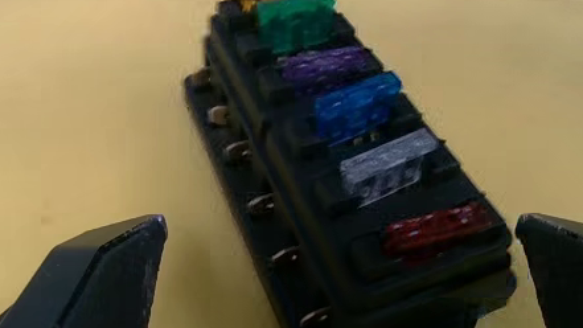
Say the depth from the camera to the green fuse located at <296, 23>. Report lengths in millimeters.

Estimated at 137mm.

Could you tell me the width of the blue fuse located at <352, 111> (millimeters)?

My estimate is 11mm.

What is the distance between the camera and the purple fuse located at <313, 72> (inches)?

Its depth is about 4.9in.

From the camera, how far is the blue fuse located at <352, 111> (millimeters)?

Close to 116mm.

